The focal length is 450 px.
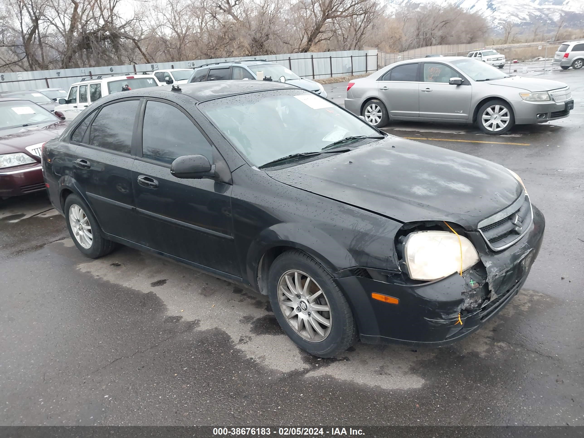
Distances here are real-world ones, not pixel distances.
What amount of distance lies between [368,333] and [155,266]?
9.14 feet

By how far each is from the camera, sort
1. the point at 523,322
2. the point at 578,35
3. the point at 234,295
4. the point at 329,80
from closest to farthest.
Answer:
1. the point at 523,322
2. the point at 234,295
3. the point at 329,80
4. the point at 578,35

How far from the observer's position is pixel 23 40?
3388 cm

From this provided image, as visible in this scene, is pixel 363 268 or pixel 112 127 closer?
pixel 363 268

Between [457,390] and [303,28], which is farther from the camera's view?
[303,28]

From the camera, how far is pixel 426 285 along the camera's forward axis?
99.7 inches

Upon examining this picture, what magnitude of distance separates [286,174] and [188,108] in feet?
3.56

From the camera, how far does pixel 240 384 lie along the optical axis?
2910 mm

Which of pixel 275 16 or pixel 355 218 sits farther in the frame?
pixel 275 16

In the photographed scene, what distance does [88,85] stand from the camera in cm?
1195

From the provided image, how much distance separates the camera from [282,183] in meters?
3.09

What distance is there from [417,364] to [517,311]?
101 cm

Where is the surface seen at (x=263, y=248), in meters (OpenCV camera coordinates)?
(-0.20, 0.20, 3.10)

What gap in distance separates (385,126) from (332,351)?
30.1 feet

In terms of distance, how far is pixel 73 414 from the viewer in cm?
278

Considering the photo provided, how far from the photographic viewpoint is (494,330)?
323 cm

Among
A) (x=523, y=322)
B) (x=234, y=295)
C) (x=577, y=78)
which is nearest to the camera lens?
(x=523, y=322)

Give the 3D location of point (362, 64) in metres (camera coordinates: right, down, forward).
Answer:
(5.98, -13.01, 38.16)

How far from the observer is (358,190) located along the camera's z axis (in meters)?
2.93

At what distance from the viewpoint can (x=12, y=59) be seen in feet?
114

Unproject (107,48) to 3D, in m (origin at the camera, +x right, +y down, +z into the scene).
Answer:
(-14.05, -12.99, 34.50)

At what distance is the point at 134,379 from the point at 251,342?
84cm

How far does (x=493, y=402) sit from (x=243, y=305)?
2.05 meters
